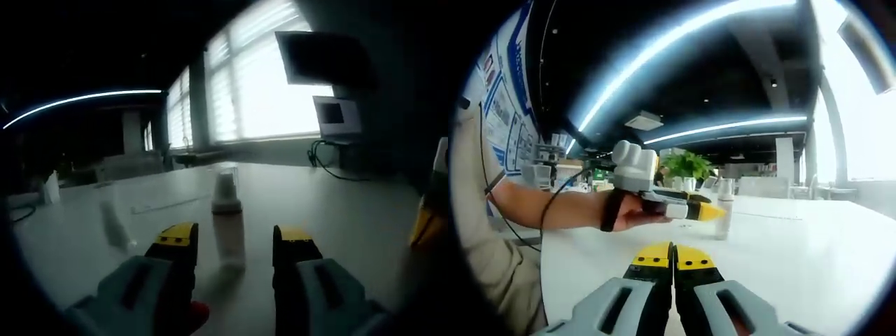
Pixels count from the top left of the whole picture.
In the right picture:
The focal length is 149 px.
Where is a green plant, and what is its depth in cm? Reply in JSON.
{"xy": [686, 167], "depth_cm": 98.2}
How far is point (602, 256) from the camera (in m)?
0.169
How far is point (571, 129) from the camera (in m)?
4.135
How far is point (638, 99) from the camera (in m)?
3.129
